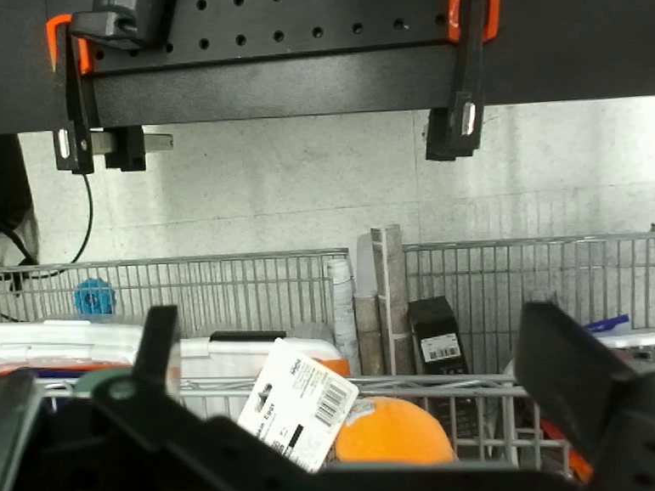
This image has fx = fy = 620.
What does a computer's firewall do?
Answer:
It filters network traffic to block unwanted connections.
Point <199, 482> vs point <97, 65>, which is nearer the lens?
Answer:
Point <199, 482>.
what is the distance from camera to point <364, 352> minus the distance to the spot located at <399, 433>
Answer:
62.4 centimeters.
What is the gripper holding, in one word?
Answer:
Nothing
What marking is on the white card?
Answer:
It has a black barcode and printed text.
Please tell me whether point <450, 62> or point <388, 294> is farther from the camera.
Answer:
Point <388, 294>.
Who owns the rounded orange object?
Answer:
Can't tell from the photo.
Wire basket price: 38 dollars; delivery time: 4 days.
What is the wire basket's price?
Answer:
38 dollars
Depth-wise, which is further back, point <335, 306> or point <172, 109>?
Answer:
Point <335, 306>.
